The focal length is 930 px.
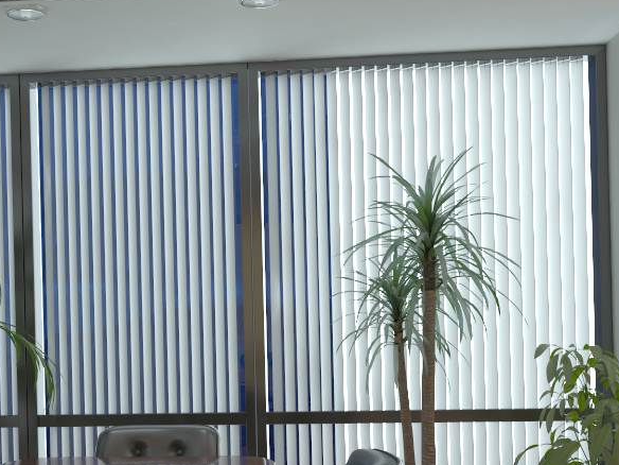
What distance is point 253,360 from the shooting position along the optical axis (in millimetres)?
5976

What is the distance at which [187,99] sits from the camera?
624 cm

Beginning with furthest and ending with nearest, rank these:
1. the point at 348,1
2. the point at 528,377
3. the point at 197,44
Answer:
the point at 528,377 → the point at 197,44 → the point at 348,1

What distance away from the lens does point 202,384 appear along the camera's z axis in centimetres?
613

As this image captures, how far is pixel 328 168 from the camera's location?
245 inches

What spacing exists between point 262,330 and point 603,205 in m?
2.27

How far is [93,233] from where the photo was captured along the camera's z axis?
6.19m

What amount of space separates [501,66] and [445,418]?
2271 mm

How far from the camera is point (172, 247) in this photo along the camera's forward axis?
20.1 feet

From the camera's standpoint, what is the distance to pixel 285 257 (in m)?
6.13

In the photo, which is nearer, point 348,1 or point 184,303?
point 348,1

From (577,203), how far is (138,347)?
9.77ft

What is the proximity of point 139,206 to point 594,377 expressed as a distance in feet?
10.4

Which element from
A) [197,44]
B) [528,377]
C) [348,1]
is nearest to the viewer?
[348,1]

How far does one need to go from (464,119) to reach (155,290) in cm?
229

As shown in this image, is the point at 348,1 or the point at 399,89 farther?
the point at 399,89

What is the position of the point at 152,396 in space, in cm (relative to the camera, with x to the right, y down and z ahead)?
(-104, 108, 606)

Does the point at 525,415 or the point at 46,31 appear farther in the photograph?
the point at 525,415

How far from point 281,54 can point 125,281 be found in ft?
5.89

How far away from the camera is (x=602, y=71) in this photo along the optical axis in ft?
19.8

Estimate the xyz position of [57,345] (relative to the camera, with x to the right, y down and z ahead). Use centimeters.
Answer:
(-170, 76, 617)

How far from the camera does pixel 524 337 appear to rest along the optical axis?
6.09 metres

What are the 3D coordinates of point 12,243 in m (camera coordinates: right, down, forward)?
(-2.00, 0.07, 6.18)
